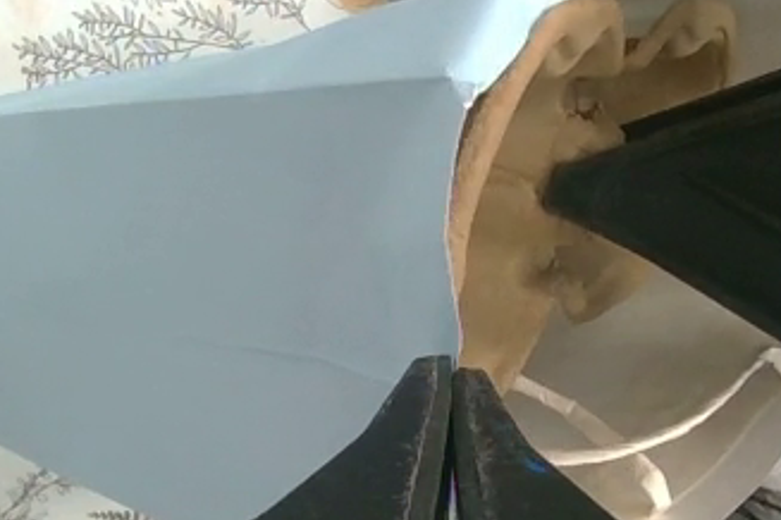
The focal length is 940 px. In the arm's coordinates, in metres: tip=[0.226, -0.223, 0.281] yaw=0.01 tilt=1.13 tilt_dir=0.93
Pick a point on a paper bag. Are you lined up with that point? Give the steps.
Paper bag: pixel (177, 268)
Going straight down, the gripper lands at: (291, 358)
Gap right in the image ≈ -0.001 m
Gap up in the image ≈ 0.016 m
Image right, in the arm's axes = (cos(yaw), sin(yaw)) = (cos(0.01), sin(0.01)) = (1.000, 0.010)
Image up, in the arm's axes = (-sin(yaw), cos(yaw)) = (-0.010, 1.000)
Move = gap right * image right + gap up * image up = -0.001 * (1.000, 0.010) + 0.016 * (-0.010, 1.000) = (-0.001, 0.016) m
Target = tip + move = (0.226, -0.223) + (-0.001, 0.016) = (0.225, -0.207) m
Length of the move = sqrt((-0.001)^2 + 0.016^2) = 0.016 m
Lined up (within 0.02 m)? 0.016 < 0.02, so yes
